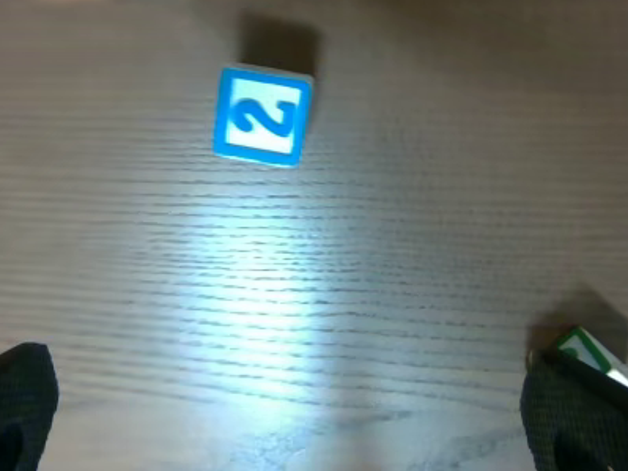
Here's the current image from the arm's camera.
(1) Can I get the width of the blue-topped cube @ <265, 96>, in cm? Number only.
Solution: 2.8
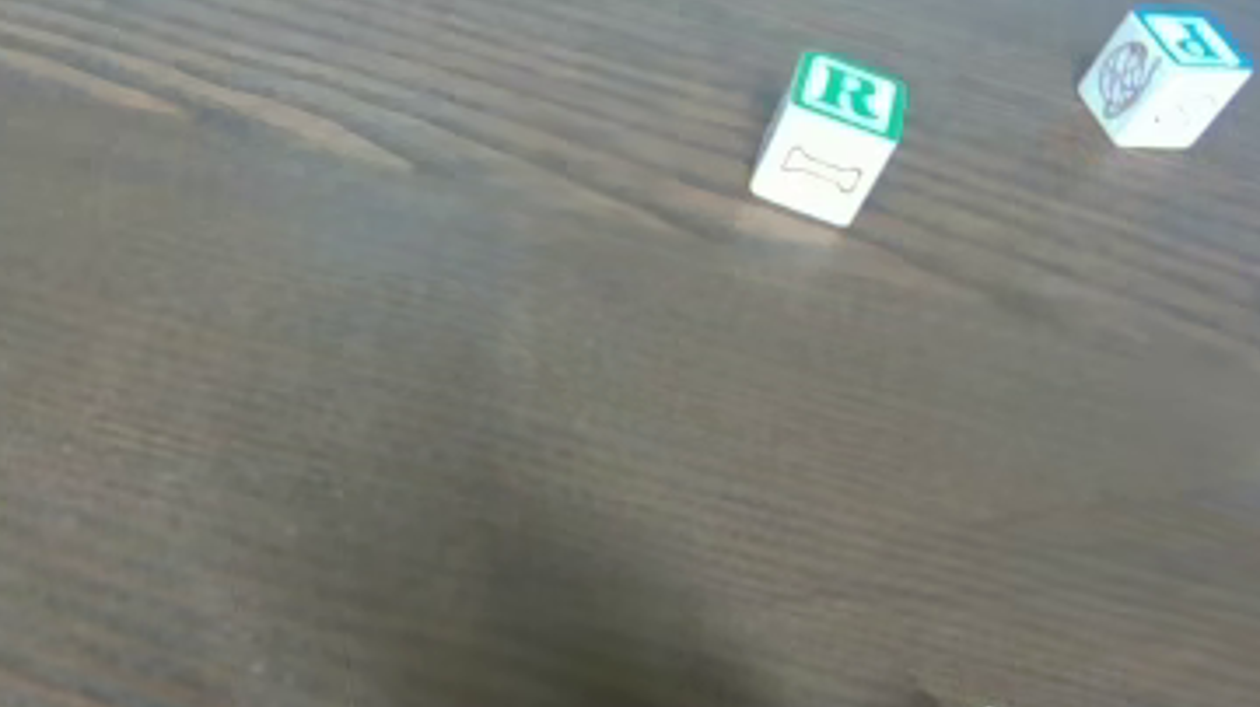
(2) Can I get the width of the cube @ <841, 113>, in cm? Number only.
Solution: 3.1
